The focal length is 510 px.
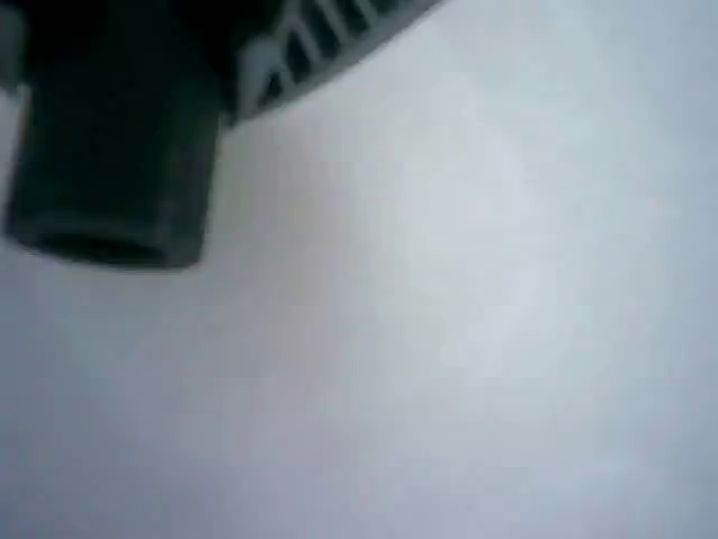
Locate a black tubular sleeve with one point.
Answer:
[113, 157]

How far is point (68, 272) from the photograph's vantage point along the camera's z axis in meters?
0.152
